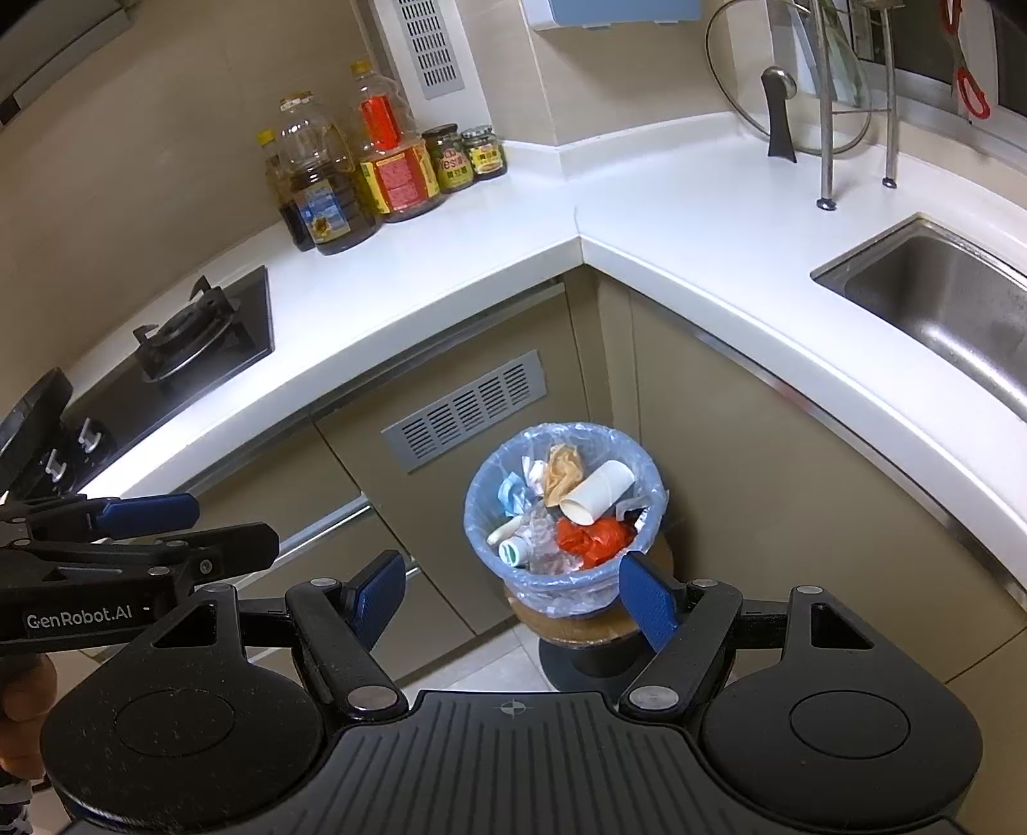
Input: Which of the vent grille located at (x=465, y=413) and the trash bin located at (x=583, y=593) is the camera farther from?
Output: The vent grille
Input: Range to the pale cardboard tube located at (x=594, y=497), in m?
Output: 0.568 metres
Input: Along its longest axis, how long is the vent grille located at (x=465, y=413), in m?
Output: 0.227 metres
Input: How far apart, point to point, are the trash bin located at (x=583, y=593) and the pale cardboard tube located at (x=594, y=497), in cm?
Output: 11.8 centimetres
